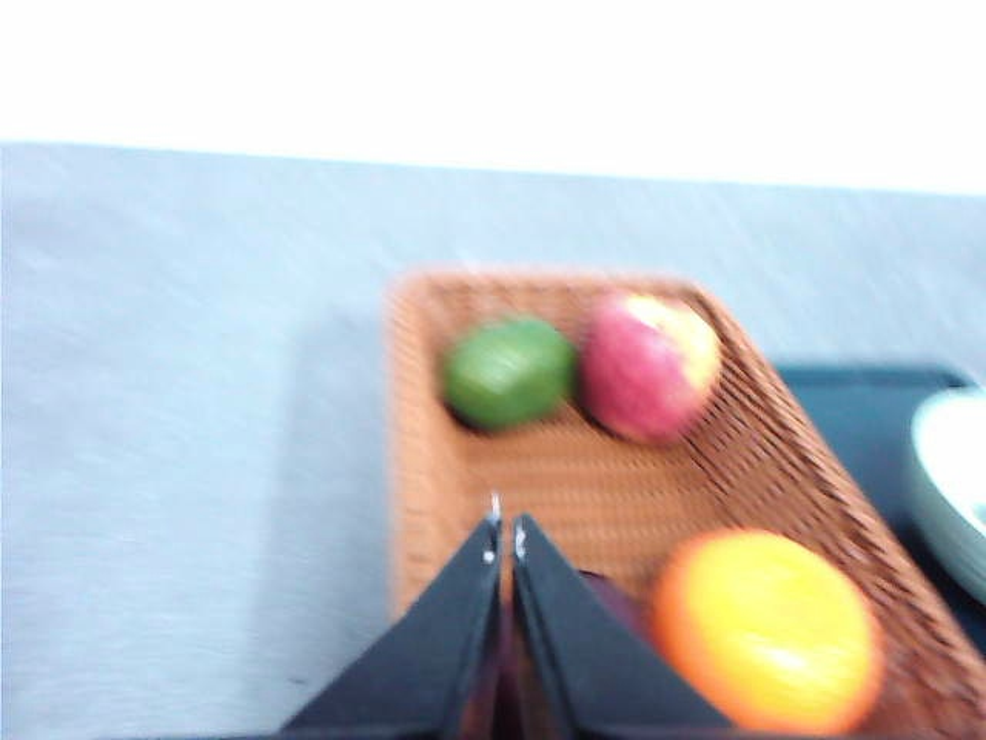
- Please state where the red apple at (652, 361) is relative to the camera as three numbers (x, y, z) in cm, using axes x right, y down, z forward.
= (6.9, -0.4, 34.7)
